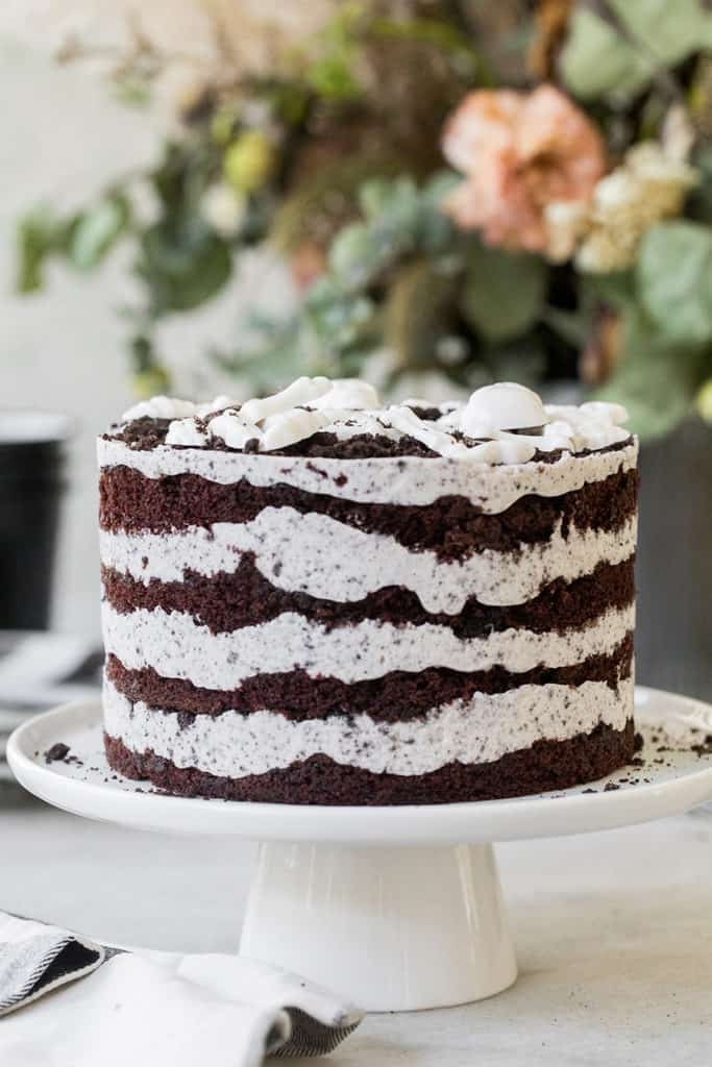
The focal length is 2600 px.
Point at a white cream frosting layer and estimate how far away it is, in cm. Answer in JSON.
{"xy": [381, 473], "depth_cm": 91.6}
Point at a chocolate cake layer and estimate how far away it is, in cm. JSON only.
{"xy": [394, 521], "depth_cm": 92.1}
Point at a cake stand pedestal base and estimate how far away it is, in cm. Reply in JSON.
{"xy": [384, 921], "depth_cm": 97.7}
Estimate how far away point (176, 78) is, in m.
1.435
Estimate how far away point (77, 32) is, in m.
1.334
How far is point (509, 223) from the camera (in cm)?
132.5
